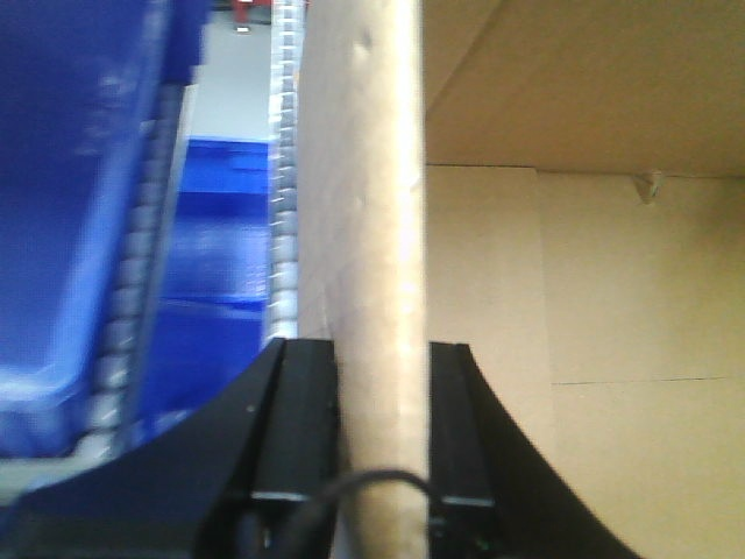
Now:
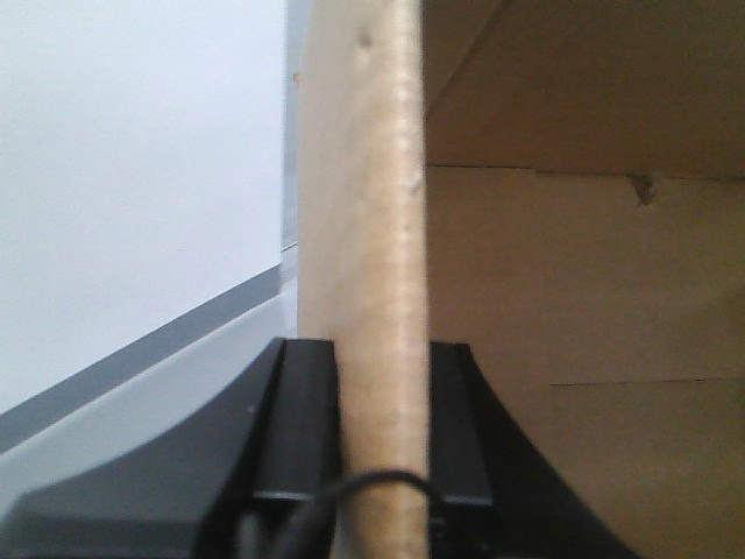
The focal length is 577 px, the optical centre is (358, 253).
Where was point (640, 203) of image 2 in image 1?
[641, 201]
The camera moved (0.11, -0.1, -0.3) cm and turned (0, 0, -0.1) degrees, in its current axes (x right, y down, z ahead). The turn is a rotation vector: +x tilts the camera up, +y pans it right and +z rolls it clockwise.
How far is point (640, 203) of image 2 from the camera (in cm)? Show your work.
In image 1: (641, 201)
Lens distortion: small
With the camera's turn undone = (641, 201) rotated by (0, 0, 0.1) degrees = (641, 201)
Shift in y = 201 - 203 = -2 px, too small to triangulate
Estimated depth ~ 39.5 cm
